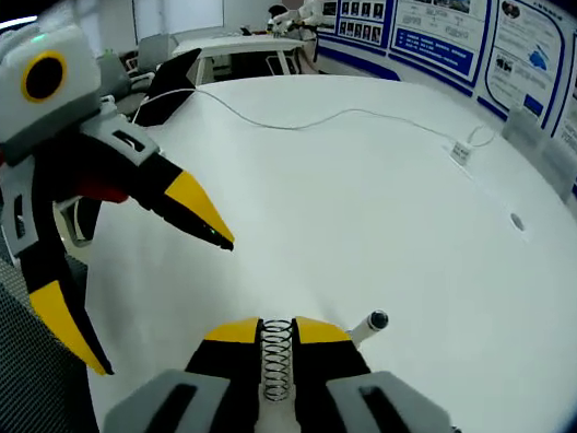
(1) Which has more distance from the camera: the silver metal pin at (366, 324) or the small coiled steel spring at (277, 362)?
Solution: small coiled steel spring
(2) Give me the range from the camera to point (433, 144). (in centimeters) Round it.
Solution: 38
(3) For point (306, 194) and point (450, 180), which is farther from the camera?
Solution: point (450, 180)
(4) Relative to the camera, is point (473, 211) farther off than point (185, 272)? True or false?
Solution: true
